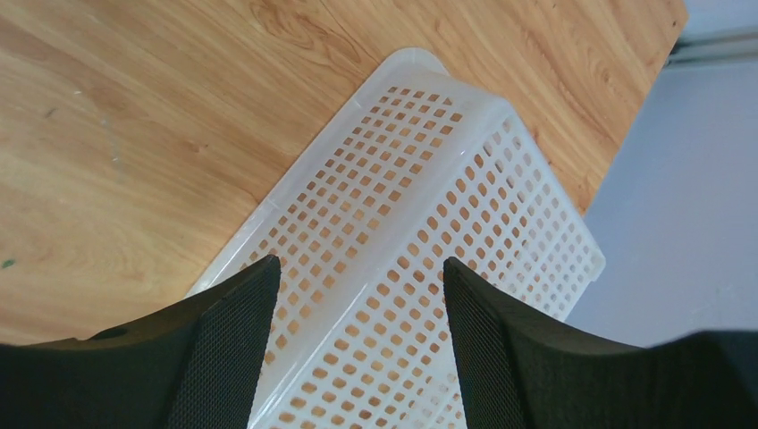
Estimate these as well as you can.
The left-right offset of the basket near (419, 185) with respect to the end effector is 3.1 centimetres to the right.
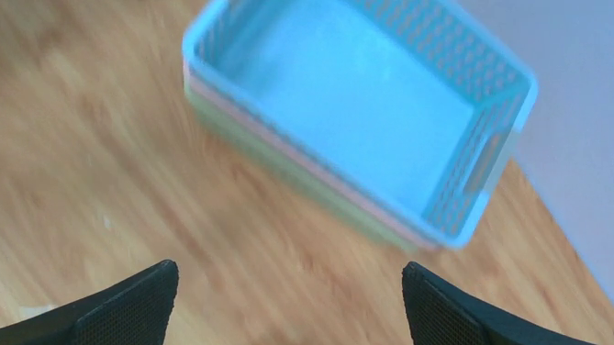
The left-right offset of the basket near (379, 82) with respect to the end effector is 9.1 centimetres to the right.
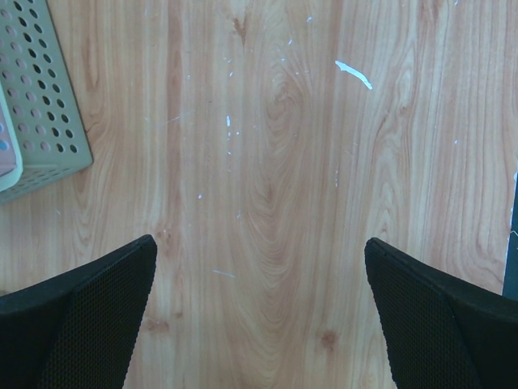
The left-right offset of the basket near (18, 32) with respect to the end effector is 21.2 centimetres to the left.
